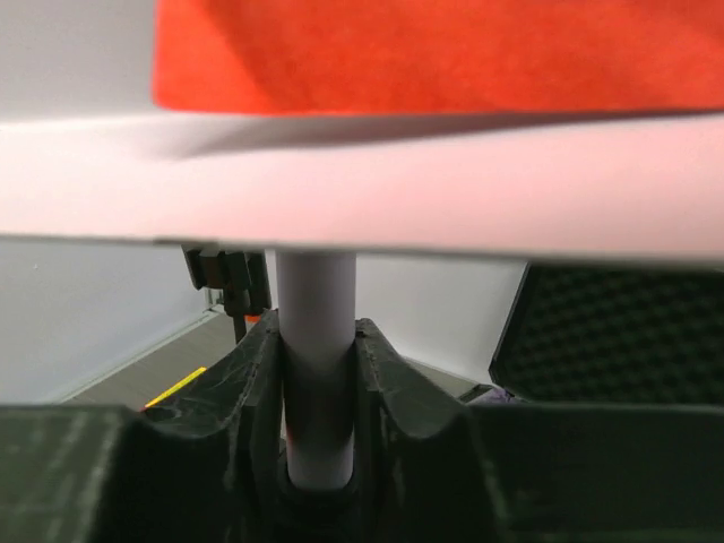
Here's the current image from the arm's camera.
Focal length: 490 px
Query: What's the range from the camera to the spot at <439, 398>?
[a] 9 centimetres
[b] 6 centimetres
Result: a
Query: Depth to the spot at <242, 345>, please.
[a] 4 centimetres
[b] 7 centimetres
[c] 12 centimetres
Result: c
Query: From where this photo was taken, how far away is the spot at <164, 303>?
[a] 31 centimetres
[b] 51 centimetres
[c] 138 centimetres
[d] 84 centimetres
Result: d
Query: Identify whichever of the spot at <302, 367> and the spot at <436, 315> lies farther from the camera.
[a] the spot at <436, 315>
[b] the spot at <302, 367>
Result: a
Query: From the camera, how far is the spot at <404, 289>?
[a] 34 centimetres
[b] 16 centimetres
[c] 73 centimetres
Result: c
